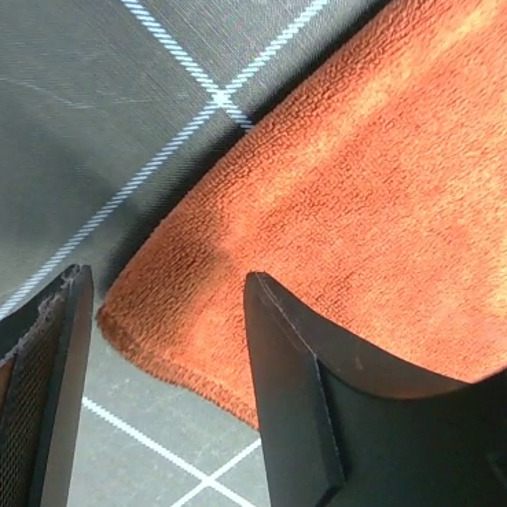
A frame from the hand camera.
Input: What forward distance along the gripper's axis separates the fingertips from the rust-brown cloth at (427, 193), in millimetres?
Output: 28
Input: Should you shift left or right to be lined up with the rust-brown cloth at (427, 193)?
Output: right
